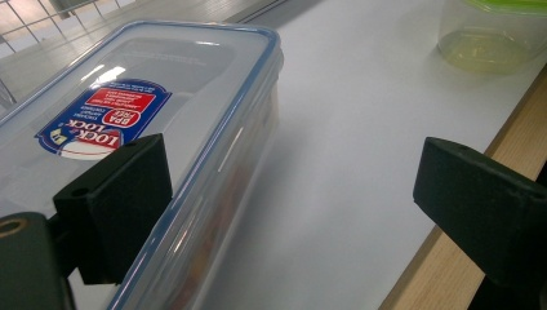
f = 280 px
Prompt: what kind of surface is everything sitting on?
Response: a smooth white surface with a wooden edge

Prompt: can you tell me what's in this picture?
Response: a clear plastic lock & lock box sits on a white surface between two dark gripper fingers, with part of another clear tub with a green lid at the top right.

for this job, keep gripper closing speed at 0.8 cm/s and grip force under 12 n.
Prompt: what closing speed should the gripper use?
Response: 0.8 cm/s

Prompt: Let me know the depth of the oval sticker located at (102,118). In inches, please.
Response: 5.3

